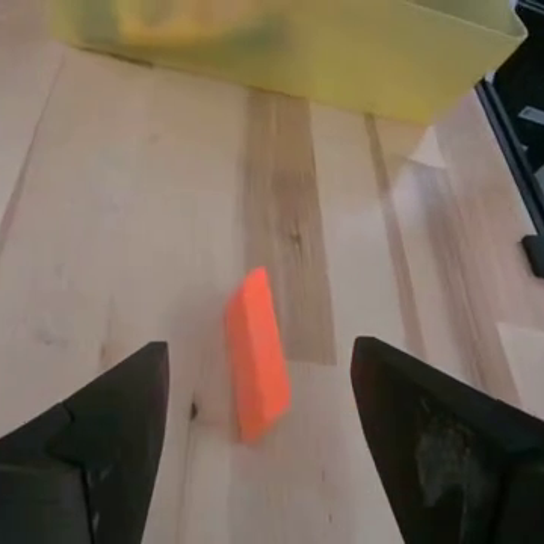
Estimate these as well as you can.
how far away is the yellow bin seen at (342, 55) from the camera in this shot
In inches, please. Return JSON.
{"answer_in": 10.1}
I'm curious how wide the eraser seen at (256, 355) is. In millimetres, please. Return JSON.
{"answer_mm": 20}
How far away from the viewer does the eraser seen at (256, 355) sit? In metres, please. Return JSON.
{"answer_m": 0.172}
